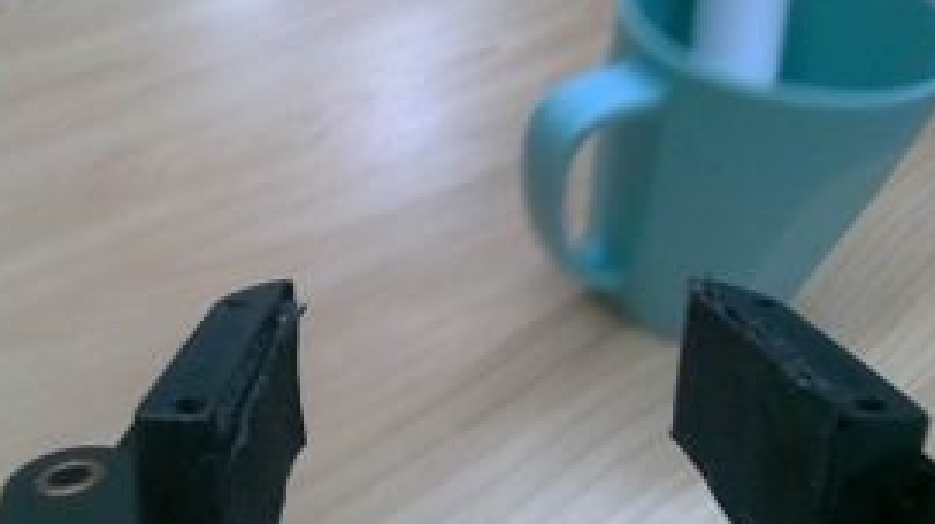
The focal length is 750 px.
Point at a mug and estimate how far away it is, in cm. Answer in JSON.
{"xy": [743, 167], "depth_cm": 19.8}
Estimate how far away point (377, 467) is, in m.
0.216
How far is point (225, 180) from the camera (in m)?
0.297
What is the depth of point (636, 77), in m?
0.197
